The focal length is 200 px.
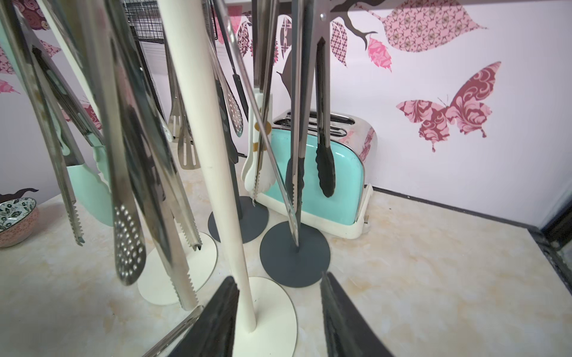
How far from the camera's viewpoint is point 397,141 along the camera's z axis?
51.4 centimetres

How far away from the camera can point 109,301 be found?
33.6 centimetres

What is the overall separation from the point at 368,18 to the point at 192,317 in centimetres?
61.7

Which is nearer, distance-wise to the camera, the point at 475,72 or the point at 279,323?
the point at 279,323

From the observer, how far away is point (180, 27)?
0.326 ft

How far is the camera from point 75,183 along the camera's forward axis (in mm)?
228

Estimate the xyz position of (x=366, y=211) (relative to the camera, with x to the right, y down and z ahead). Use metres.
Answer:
(0.213, 0.090, 0.484)

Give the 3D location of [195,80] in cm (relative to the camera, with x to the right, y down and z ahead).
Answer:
(-4.6, -4.7, 11.1)

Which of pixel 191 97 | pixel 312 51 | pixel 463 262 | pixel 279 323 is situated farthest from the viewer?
pixel 463 262

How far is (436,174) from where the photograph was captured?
50.7 centimetres

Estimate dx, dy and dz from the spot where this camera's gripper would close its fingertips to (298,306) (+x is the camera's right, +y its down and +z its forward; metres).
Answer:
(0.032, 0.153, 0.229)

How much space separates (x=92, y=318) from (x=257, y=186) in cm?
33.7

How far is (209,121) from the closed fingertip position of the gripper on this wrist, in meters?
0.094

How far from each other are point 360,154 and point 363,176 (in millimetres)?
36

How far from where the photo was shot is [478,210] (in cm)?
49.8

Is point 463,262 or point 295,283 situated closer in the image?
point 295,283

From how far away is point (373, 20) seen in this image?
0.422 metres

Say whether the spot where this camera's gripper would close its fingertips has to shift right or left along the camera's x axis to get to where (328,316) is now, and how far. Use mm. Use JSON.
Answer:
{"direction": "right", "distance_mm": 20}

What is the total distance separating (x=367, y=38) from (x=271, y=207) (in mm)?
413

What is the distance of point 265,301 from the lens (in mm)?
331

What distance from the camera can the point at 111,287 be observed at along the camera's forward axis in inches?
13.98

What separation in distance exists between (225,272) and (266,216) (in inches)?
5.79

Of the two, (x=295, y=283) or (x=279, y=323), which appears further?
(x=295, y=283)

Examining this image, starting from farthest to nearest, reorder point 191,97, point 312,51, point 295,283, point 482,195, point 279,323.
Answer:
point 482,195, point 295,283, point 279,323, point 312,51, point 191,97

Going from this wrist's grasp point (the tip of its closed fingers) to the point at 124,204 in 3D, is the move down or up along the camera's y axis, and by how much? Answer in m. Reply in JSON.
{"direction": "up", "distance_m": 0.034}

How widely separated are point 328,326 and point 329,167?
0.667ft

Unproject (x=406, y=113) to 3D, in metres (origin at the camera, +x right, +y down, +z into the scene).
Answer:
(0.305, -0.130, 0.479)
